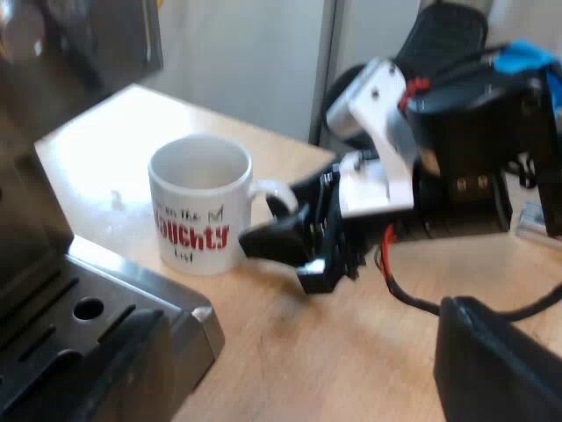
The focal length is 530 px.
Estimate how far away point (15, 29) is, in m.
0.160
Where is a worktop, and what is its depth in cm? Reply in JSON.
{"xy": [290, 352], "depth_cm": 40.1}
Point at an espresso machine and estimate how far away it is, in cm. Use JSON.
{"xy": [35, 256], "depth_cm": 36.6}
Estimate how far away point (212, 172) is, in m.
0.459
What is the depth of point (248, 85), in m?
1.354
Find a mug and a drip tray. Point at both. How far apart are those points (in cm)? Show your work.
Mug: at (201, 204), depth ≈ 39.0 cm
Drip tray: at (97, 325), depth ≈ 33.6 cm
Difference across the image ≈ 9.6 cm
Depth difference = 39.0 - 33.6 = 5.4 cm
Total distance = √(difference across the image² + depth difference²) = √(9.6² + 5.4²) = 11.0 cm
